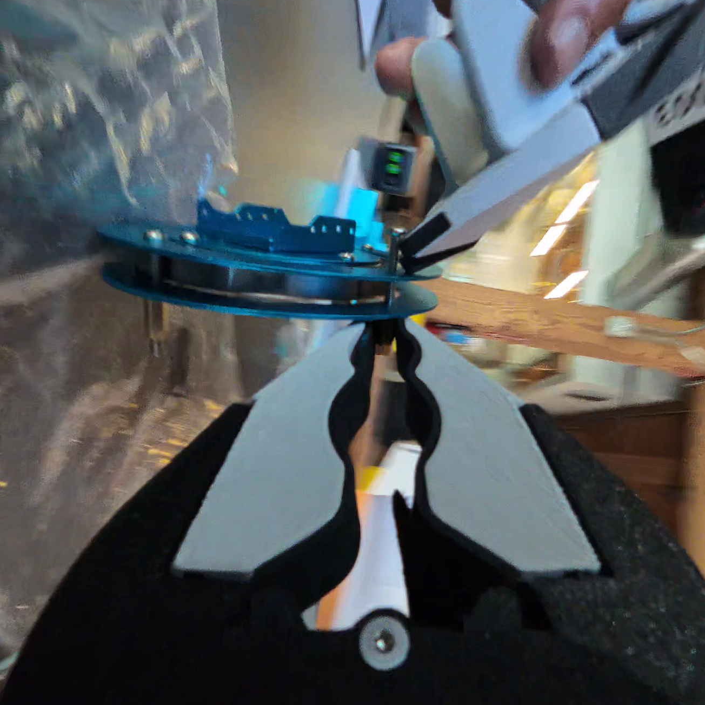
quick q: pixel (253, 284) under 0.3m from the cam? Yes.
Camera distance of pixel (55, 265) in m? 0.147m.
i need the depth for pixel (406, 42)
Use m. 0.145m.
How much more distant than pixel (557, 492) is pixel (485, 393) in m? 0.024m.
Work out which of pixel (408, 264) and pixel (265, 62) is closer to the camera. Pixel (408, 264).
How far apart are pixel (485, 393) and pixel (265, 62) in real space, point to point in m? 0.256m.
